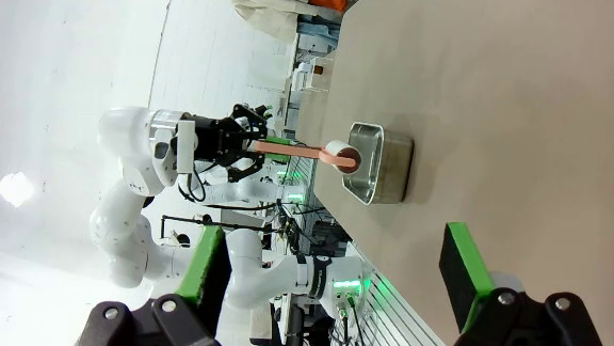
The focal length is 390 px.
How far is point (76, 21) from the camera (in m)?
3.704
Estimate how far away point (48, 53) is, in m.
3.609
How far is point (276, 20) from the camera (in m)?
3.133
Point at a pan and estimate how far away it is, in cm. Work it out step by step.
Pixel: (384, 162)
Edges: (371, 204), (383, 127)
Size in pixels = √((383 − 371)² + (204 − 127)²) = 78 px
Real size ≈ 11.7 cm
Distance from the camera = focal length × real size ÷ size in pixels = 390 × 11.7 ÷ 78 = 58.5 cm
